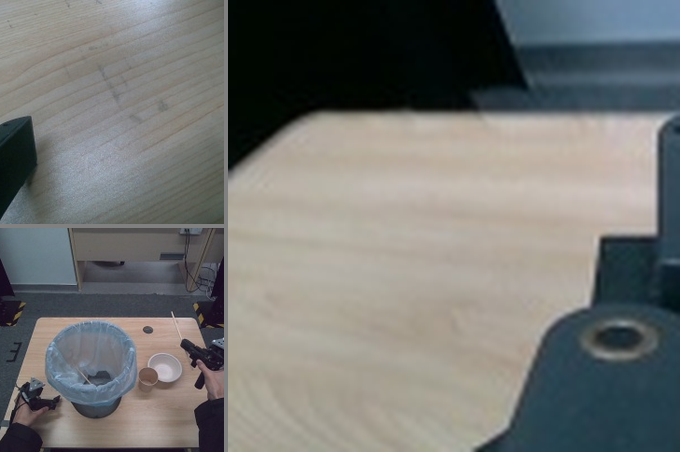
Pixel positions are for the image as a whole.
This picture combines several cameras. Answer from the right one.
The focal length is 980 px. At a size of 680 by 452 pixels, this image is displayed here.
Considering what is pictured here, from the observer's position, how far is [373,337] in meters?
0.528

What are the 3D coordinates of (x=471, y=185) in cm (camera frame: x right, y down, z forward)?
(1.3, -2.5, 61.4)

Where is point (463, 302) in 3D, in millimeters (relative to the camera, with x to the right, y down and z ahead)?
(7, 39, 519)

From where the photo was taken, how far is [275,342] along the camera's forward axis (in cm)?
56.9

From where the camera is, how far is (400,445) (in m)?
0.454

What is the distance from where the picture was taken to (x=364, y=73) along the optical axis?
1.953m

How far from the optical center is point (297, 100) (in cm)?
186.7

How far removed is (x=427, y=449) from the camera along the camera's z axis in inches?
17.41

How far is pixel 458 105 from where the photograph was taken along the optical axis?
1.928m

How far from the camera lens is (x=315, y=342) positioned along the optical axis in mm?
551

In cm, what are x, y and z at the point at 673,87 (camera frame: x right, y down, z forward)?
(41.7, -26.3, 181.5)

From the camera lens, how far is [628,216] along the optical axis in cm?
51.3
